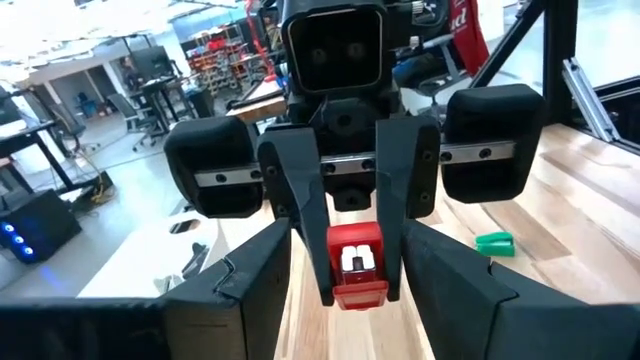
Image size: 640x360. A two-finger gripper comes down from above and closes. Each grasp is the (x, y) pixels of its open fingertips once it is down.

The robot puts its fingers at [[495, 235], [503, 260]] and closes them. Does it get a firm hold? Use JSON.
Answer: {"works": true}

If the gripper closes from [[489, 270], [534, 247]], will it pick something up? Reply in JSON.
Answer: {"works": false, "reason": "slips"}

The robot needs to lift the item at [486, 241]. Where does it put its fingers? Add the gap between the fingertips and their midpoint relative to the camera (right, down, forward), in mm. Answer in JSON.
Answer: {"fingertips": [[474, 258], [518, 237]], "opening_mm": 61, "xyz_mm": [200, 74, 370]}

